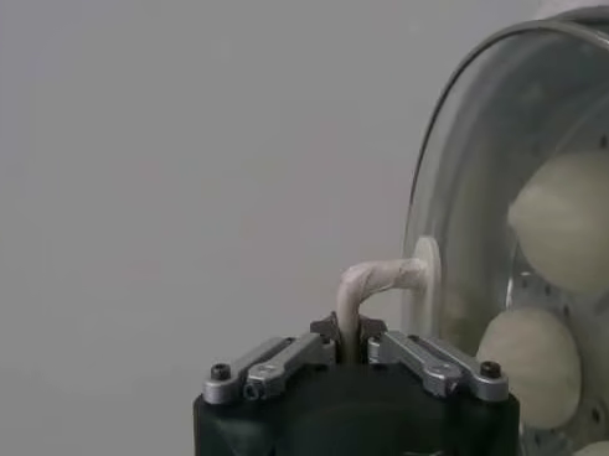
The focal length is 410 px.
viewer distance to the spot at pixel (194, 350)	479mm
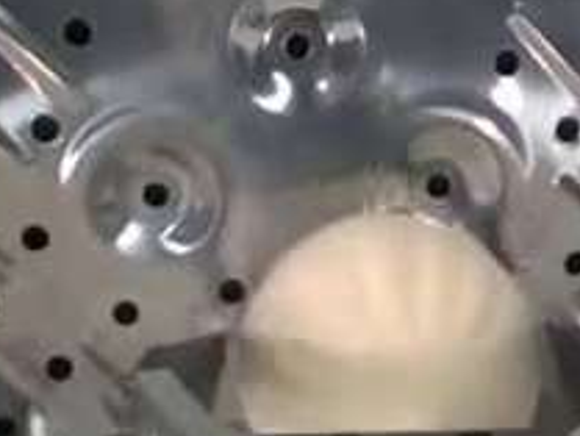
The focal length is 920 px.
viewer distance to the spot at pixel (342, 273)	238mm
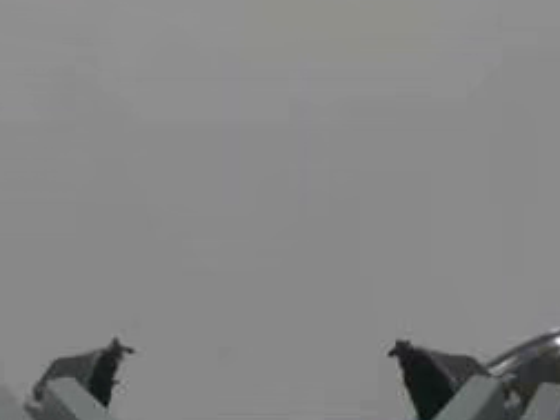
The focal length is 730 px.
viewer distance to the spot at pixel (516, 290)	726mm
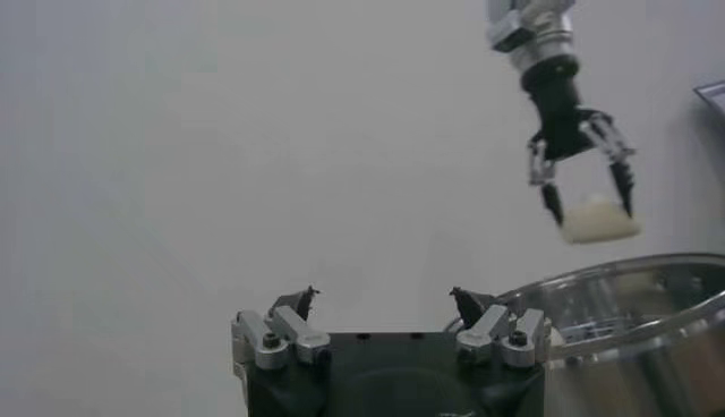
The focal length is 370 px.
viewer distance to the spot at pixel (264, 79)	690mm
